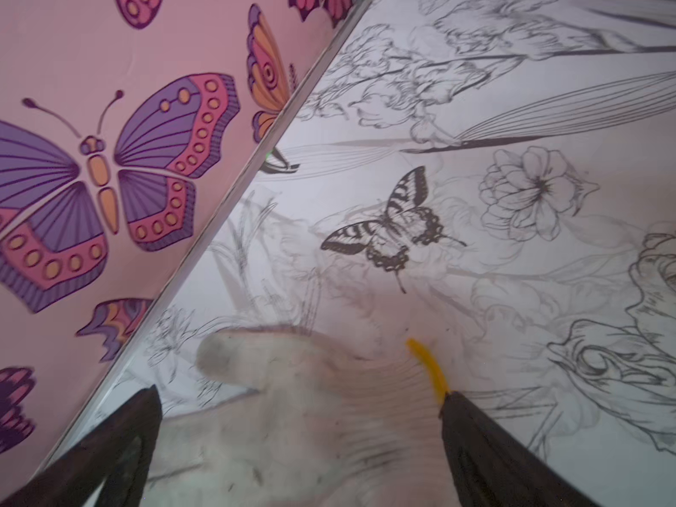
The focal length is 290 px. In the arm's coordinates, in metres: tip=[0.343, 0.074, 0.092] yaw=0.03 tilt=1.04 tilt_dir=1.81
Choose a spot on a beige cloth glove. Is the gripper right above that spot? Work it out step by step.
Beige cloth glove: at (280, 370)
Where the gripper would land: (347, 413)
Error right in the image ≈ -0.039 m
Error up in the image ≈ 0.022 m
Image right, in the arm's axes = (cos(yaw), sin(yaw)) = (cos(0.03), sin(0.03)) = (1.000, 0.030)
Image up, in the arm's axes = (-sin(yaw), cos(yaw)) = (-0.030, 1.000)
Move = error right × image right + error up × image up = -0.039 × (1.000, 0.030) + 0.022 × (-0.030, 1.000) = (-0.040, 0.021) m
Target = tip + move = (0.343, 0.074) + (-0.040, 0.021) = (0.303, 0.095) m
Distance to move = √((-0.040)² + 0.021²) = 0.045 m
Lined up (within 0.02 m)? 0.045 ≥ 0.02, so no
